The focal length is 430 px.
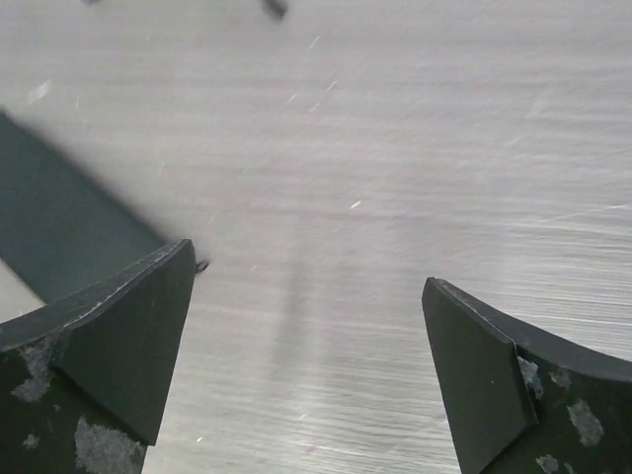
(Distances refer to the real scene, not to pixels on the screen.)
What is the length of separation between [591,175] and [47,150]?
428 mm

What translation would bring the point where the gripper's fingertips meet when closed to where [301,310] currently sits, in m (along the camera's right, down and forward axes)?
(-0.006, 0.037, 0.166)

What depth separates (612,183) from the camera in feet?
1.04

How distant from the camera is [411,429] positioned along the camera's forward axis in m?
0.29

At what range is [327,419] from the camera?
11.62 inches

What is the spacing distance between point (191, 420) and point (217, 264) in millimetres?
115

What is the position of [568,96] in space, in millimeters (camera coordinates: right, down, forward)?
(199, -111, 337)

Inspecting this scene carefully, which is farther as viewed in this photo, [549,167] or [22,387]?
[549,167]

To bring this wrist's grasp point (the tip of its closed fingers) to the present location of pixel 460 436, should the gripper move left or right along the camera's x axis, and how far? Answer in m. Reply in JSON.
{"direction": "right", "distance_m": 0.043}

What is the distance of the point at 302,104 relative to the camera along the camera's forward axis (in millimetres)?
359

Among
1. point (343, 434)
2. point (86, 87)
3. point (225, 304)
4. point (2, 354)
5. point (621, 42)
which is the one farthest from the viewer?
point (86, 87)

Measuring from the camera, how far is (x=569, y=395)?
0.07 m

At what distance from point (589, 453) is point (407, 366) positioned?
0.24m

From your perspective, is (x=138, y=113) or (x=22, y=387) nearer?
(x=22, y=387)

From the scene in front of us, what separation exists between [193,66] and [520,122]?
0.28m

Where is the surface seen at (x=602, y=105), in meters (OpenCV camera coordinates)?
(0.223, -0.103, 0.332)

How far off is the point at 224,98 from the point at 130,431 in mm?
314

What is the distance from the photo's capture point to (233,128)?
36.0 centimetres

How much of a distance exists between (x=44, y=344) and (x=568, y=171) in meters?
0.35

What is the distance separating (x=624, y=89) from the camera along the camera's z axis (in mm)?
334

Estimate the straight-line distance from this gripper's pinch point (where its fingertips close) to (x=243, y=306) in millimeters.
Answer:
182

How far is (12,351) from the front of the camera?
67 mm

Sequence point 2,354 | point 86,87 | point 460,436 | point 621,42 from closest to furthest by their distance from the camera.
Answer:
point 2,354 < point 460,436 < point 621,42 < point 86,87

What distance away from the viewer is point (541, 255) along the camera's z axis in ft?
1.01

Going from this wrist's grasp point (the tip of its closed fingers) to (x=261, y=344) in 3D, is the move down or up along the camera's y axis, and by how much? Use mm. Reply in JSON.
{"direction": "down", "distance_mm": 61}

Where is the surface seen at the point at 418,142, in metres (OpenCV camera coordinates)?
(0.081, -0.075, 0.340)

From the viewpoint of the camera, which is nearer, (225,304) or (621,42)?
(225,304)
